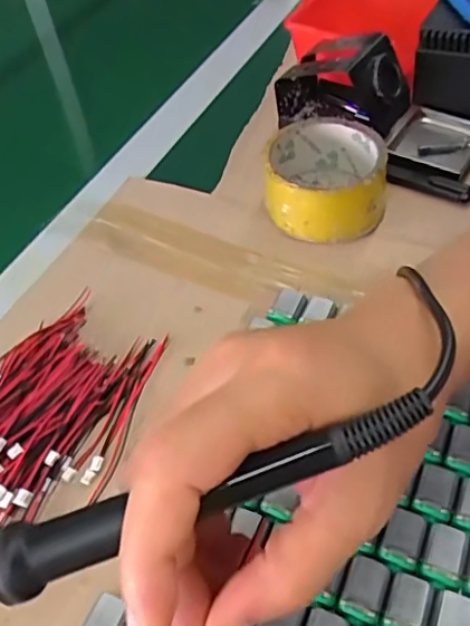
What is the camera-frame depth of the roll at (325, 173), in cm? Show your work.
Opposite edges: (325, 117), (325, 244)
True span parallel to the image plane ≈ 9.0 cm
Span in the image = 244 − 117 = 127 px
Focal length ≈ 620 px
Depth = focal length × true span ÷ span in the image = 620 × 9.0 ÷ 127 = 43.9 cm
